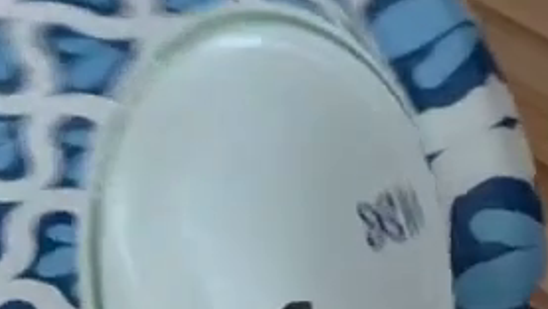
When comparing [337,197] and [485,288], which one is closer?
[485,288]

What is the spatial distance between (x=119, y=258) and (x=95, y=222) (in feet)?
0.034

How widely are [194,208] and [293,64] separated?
0.143 ft

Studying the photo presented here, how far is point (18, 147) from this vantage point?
15.8 cm

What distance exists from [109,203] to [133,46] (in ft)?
0.126

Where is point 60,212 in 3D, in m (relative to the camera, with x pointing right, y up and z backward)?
(-0.051, -0.015, -0.161)

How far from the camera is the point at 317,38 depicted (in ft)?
0.436

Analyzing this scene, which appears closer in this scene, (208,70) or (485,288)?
(485,288)

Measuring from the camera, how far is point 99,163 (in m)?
0.160

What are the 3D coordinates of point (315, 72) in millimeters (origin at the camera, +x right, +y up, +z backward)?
(9, 17, -135)

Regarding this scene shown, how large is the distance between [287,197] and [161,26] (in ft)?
0.152

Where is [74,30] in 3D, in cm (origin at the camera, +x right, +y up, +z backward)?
(-4.4, 2.7, -15.3)

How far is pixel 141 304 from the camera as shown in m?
0.160

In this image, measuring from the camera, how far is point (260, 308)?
14.9cm

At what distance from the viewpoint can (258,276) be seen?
0.150 m

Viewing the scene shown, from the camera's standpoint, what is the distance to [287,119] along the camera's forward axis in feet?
0.467

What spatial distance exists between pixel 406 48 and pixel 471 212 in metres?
0.026

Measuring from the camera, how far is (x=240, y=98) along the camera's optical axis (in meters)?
0.147

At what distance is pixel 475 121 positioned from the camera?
0.284 feet

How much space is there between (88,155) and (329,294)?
0.220ft
